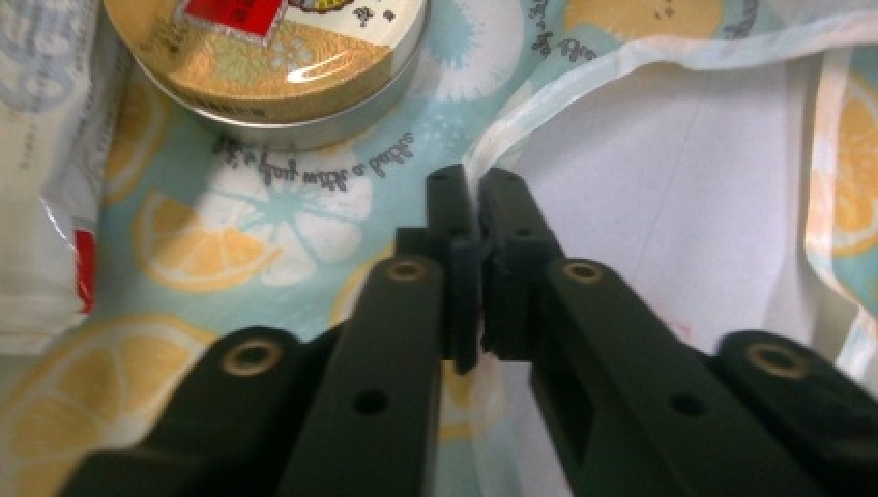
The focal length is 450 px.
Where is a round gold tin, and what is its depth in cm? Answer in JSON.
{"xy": [272, 63], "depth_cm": 9.2}
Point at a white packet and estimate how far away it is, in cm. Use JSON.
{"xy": [40, 195], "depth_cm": 8.8}
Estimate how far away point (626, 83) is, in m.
0.124
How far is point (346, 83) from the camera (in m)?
0.093
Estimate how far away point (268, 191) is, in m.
0.109
